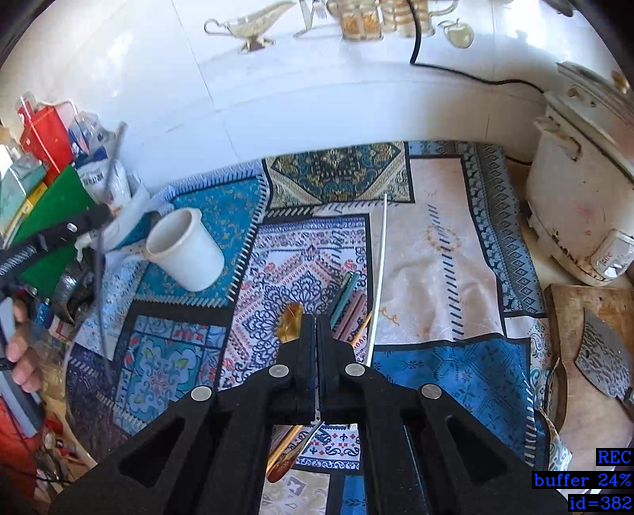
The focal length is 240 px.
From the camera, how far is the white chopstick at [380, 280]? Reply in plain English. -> Looking through the camera, the white chopstick at [380, 280] is about 0.282 m away.
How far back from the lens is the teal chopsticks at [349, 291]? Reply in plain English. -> The estimated depth of the teal chopsticks at [349, 291] from the camera is 0.275 m.
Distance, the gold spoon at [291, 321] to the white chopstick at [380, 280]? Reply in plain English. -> A straight line from the gold spoon at [291, 321] to the white chopstick at [380, 280] would be 0.114 m long.
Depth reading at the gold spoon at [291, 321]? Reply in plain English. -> The depth at the gold spoon at [291, 321] is 0.266 m.
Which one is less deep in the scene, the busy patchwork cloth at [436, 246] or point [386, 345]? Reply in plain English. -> Between the busy patchwork cloth at [436, 246] and point [386, 345], the one more in the foreground is point [386, 345].
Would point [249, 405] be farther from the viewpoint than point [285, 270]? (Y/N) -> N
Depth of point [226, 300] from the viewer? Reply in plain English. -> Point [226, 300] is at a depth of 0.316 m.
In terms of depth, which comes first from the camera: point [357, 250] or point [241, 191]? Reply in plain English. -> Of point [241, 191] and point [357, 250], the one nearer the lens is point [357, 250].
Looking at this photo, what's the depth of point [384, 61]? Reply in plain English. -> In camera coordinates, point [384, 61] has a depth of 0.241 m.
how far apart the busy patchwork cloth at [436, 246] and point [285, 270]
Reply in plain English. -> The segment joining the busy patchwork cloth at [436, 246] and point [285, 270] has a length of 0.204 m.
